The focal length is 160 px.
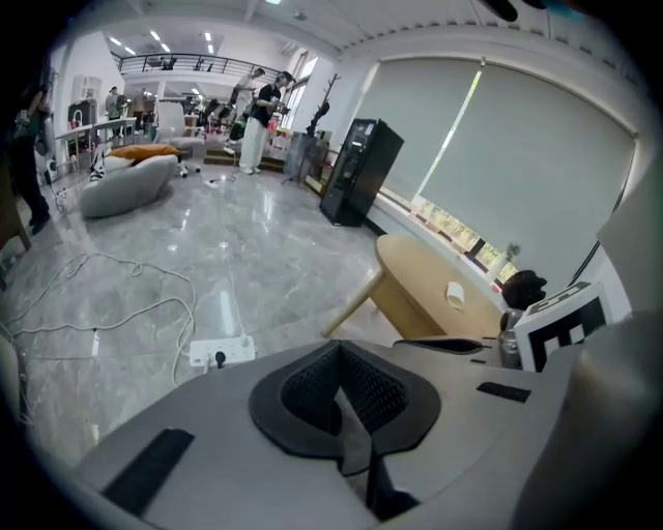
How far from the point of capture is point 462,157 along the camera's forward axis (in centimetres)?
109.7

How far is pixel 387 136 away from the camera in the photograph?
1111 millimetres

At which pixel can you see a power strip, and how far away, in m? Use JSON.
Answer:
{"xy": [222, 352], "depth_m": 0.396}

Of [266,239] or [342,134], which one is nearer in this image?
[266,239]

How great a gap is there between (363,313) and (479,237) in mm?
1335

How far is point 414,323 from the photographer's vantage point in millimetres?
332

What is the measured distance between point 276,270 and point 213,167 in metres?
2.360

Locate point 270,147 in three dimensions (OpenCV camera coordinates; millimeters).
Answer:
(-1322, -2369, 2622)

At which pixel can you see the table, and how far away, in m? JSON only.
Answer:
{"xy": [409, 286], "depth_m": 0.319}

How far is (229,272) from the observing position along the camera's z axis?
682 mm

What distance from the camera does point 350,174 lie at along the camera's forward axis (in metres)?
1.320

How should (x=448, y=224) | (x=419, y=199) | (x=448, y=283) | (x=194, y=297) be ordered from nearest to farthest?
(x=448, y=283), (x=194, y=297), (x=448, y=224), (x=419, y=199)

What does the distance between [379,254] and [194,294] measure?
0.737 metres

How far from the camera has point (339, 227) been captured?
1.588 metres

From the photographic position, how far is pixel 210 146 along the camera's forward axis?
6.702 feet

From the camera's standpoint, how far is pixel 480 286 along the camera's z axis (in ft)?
3.303

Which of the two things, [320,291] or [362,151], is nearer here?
[320,291]

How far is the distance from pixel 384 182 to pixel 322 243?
1.344 meters

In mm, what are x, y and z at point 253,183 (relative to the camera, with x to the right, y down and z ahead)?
(-1049, -1016, 1728)
